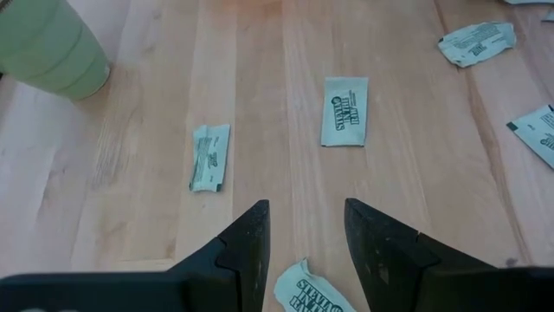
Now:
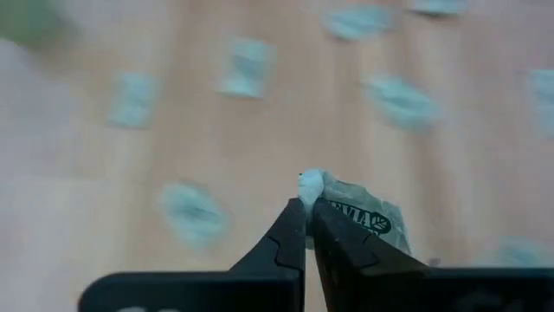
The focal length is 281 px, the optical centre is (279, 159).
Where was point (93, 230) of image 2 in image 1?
out of view
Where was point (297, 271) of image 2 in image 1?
on the gripper
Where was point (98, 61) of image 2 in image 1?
[167, 110]
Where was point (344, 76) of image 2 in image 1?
[483, 115]
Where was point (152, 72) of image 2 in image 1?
[235, 121]
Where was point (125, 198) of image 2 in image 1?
hidden
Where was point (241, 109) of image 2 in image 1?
[358, 164]
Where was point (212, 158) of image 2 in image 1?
[335, 230]
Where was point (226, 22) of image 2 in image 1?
[313, 54]
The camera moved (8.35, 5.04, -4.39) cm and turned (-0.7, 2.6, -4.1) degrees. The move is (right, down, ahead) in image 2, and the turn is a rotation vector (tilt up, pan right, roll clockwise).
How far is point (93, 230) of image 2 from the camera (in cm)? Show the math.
In image 1: out of view, so can't triangulate
Estimated depth ≈ 23.0 cm
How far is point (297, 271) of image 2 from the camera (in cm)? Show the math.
In image 1: it moves with the camera, so can't triangulate
Estimated depth ≈ 5.6 cm
